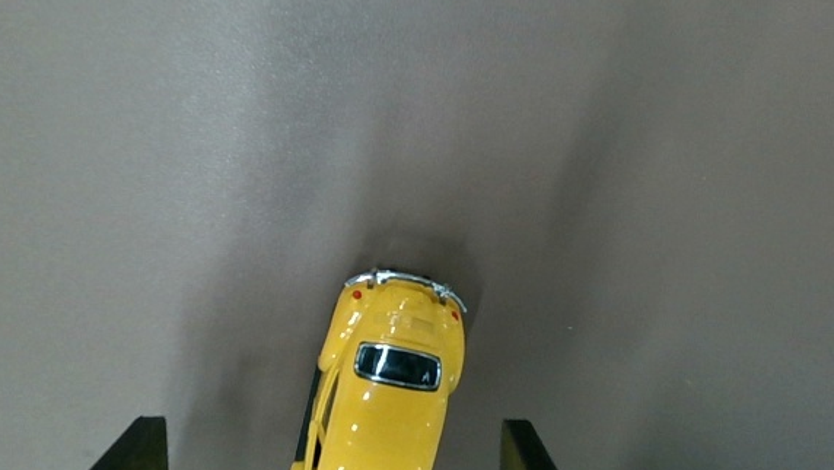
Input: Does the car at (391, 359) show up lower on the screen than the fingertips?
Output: no
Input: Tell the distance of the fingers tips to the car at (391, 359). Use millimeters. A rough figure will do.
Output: ~27 mm
